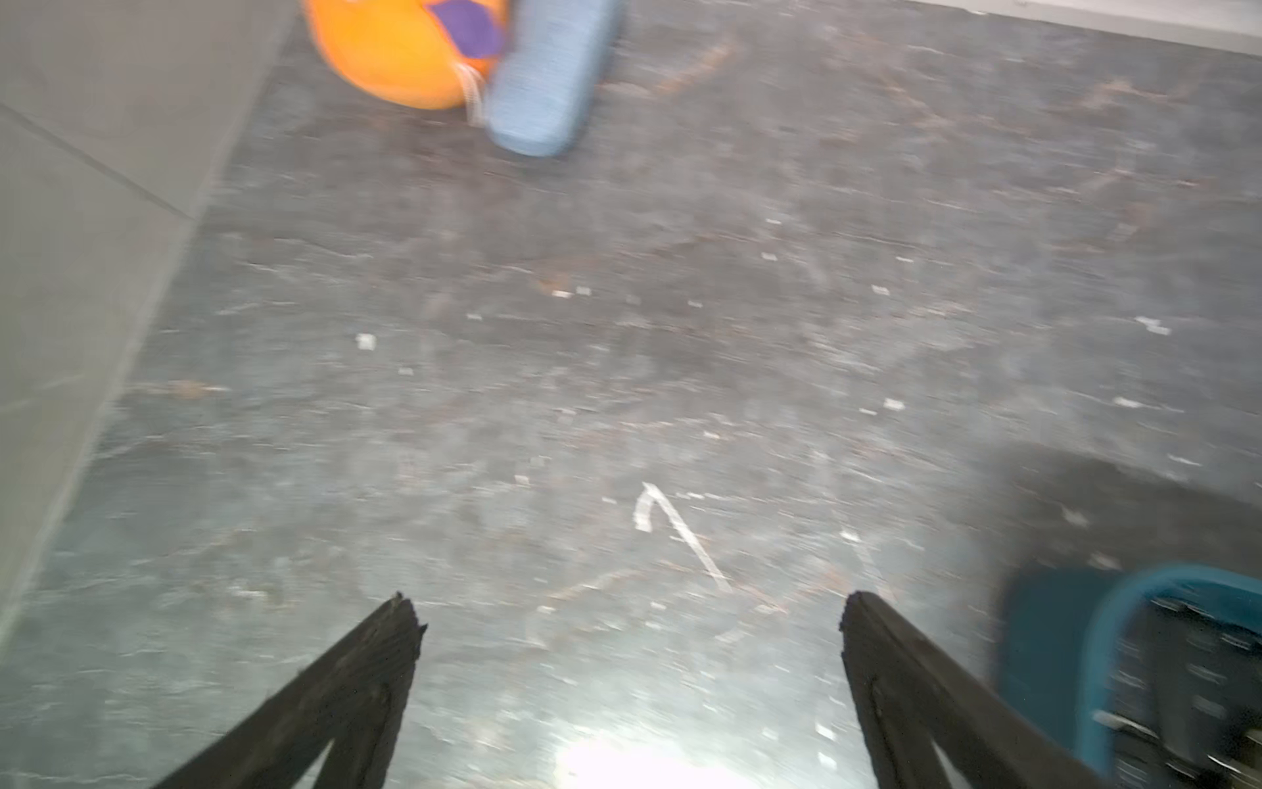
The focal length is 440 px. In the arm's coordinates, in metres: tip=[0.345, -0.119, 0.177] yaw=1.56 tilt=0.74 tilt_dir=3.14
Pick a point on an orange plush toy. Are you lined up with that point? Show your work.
Orange plush toy: at (414, 50)
Spot straight below the gripper: (632, 553)
Offset right in the picture ≈ -0.126 m
Offset up in the picture ≈ 0.265 m
Picture right, in the arm's axes = (cos(yaw), sin(yaw)) = (cos(1.56), sin(1.56)) = (0.011, 1.000)
Picture up, in the arm's axes = (-sin(yaw), cos(yaw)) = (-1.000, 0.011)
Move = offset right × picture right + offset up × picture up = -0.126 × (0.011, 1.000) + 0.265 × (-1.000, 0.011) = (-0.266, -0.123) m
New position = tip + move = (0.345, -0.119) + (-0.266, -0.123) = (0.079, -0.242) m
Distance to move = √((-0.266)² + (-0.123)²) = 0.293 m
Lined up (within 0.02 m)? 0.293 ≥ 0.02, so no
